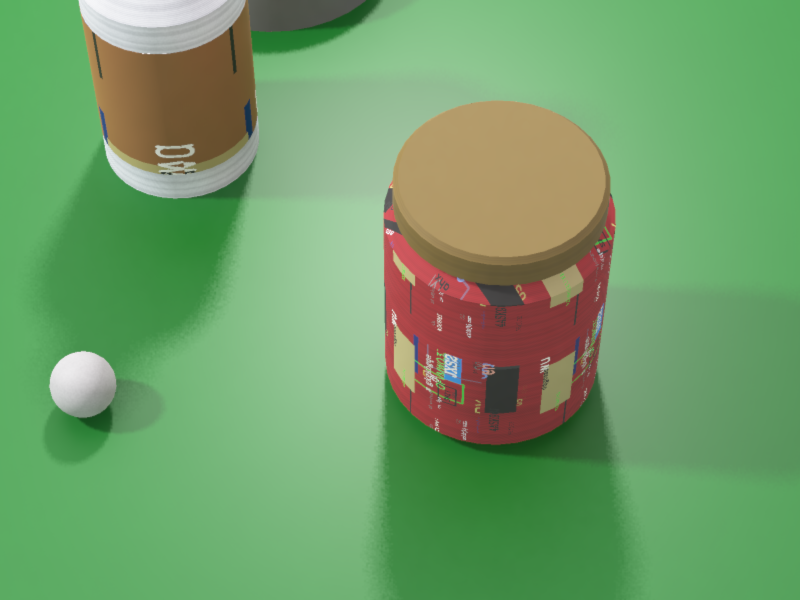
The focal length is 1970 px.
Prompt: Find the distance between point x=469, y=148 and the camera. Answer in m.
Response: 0.693

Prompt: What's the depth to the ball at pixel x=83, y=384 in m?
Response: 0.741

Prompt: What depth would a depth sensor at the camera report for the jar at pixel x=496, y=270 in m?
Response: 0.666

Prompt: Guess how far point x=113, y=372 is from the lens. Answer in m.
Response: 0.753

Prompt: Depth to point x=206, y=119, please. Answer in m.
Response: 0.794

